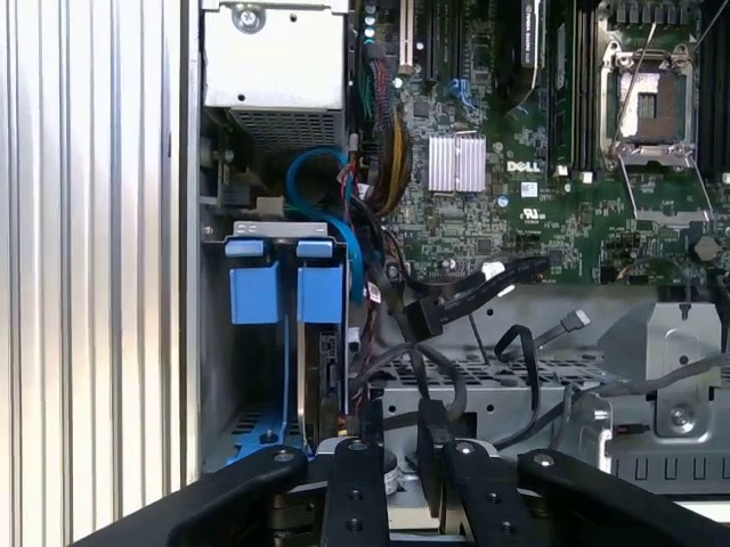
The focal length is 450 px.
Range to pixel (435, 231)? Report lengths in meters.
0.350 m.
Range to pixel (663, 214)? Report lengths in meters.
0.328 m.
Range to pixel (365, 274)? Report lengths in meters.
0.268 m.
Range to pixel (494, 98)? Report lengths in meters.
0.348 m.
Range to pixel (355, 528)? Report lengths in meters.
0.081 m.
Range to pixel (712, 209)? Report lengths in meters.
0.358 m.
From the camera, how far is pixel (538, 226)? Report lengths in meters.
0.355 m.
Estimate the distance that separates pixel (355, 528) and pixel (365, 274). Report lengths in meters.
0.193 m.
